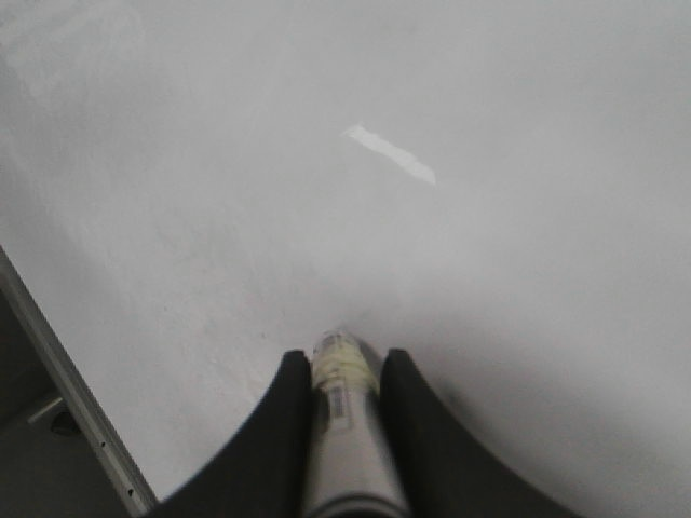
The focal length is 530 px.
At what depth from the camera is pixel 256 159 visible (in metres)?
0.225

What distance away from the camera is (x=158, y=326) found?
268mm

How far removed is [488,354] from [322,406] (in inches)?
3.73

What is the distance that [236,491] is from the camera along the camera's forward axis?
0.066m

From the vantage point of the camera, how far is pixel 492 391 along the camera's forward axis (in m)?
0.166

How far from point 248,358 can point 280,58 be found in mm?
127

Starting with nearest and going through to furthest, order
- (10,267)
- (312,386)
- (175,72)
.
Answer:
(312,386) → (175,72) → (10,267)

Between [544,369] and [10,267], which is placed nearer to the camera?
[544,369]

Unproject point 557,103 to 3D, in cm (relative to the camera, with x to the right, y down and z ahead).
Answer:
(5.9, -4.1, 15.2)

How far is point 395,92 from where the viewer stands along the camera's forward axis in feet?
0.602

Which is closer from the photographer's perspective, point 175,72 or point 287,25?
point 287,25

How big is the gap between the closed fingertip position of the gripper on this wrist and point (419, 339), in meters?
0.067

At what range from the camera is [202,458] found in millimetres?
248

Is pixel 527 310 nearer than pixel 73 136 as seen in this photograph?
Yes

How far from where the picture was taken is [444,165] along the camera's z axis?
0.568ft

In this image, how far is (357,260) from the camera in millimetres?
195

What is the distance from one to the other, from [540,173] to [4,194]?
37.9 cm

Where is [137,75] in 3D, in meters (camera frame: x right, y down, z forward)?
(-0.111, -0.091, 0.280)

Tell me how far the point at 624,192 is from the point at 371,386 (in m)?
0.092

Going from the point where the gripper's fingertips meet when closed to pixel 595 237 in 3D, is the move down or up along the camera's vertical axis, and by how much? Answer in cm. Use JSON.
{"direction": "up", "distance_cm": 3.5}

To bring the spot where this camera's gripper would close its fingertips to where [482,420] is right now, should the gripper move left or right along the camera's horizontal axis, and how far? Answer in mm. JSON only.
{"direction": "right", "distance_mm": 41}

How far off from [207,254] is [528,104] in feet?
0.507

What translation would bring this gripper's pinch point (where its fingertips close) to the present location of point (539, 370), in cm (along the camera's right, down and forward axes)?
(5.5, 0.4, 4.0)

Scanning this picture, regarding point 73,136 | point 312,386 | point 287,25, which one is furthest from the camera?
point 73,136

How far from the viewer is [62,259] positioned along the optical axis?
330mm

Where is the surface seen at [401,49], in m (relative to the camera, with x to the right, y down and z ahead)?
(0.018, -0.068, 0.182)

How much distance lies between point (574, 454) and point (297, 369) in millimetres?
95
